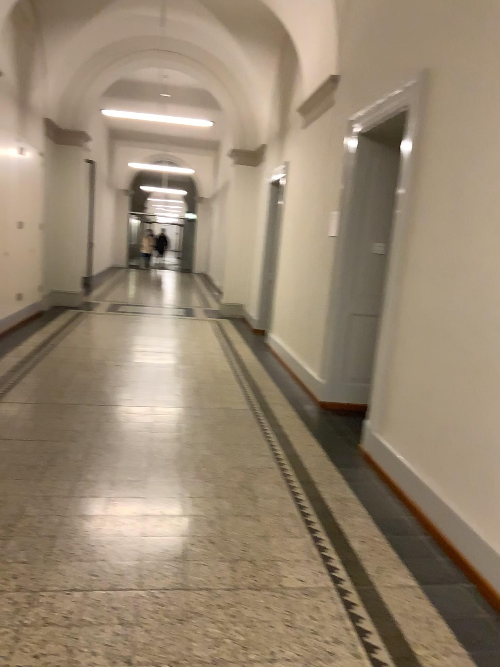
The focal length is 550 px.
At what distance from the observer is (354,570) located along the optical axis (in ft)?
8.06

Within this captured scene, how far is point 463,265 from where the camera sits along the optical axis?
9.46ft

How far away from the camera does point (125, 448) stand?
3.60 metres

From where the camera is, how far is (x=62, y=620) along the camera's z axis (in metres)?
2.00

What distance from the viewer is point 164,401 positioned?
4656mm

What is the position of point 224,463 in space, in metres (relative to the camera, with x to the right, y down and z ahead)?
(-0.16, 0.87, 3.49)

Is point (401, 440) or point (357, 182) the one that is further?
point (357, 182)

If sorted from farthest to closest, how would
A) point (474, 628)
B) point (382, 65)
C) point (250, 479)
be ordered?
point (382, 65), point (250, 479), point (474, 628)

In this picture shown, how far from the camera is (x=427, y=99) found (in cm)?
348

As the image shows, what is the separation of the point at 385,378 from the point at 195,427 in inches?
56.1

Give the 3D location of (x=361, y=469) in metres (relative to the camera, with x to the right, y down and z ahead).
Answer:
(0.73, 0.93, 3.59)

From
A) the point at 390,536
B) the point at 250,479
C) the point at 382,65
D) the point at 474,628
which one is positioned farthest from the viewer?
the point at 382,65

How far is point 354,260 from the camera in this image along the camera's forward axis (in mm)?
4719

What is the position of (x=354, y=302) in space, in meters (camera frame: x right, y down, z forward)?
(0.91, -0.21, 4.76)

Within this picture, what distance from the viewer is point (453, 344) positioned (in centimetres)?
294

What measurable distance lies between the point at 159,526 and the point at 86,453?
100cm

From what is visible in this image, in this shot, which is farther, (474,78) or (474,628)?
(474,78)

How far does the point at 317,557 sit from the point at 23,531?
1359 mm

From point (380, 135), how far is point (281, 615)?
368 centimetres

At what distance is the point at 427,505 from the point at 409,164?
220 centimetres

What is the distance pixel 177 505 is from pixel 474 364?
5.49 feet

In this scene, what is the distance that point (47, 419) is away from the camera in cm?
403
